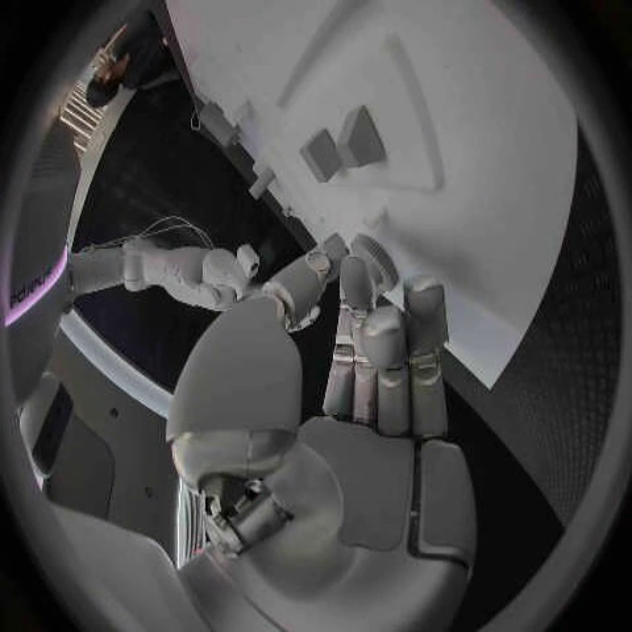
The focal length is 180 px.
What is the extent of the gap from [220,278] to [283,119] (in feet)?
0.942

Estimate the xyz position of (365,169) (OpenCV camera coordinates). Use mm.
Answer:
(25, -64, 83)

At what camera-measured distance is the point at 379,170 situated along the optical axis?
7.5 cm

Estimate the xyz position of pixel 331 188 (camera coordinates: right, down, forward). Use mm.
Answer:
(11, -94, 149)

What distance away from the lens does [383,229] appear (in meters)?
0.130

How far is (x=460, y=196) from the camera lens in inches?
2.18

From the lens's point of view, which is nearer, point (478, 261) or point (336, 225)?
point (478, 261)

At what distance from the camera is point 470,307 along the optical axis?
0.317 feet

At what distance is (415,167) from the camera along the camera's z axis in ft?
0.190

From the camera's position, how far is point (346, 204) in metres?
0.150

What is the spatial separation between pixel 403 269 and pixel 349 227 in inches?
2.72

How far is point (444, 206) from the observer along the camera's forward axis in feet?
0.218

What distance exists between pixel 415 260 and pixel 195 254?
419 millimetres

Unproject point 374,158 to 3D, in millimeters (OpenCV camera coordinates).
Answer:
(24, -55, 64)

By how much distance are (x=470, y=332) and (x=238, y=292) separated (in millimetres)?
366

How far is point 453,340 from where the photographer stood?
0.147m

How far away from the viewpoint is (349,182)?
105 millimetres

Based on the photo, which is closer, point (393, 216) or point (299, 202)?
point (393, 216)

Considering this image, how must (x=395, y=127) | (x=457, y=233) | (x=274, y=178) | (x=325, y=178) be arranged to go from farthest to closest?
(x=274, y=178)
(x=325, y=178)
(x=457, y=233)
(x=395, y=127)

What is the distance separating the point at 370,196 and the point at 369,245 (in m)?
0.049

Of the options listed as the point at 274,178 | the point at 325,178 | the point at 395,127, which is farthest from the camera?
the point at 274,178

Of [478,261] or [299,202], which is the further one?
[299,202]

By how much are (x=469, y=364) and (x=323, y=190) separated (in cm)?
20.6
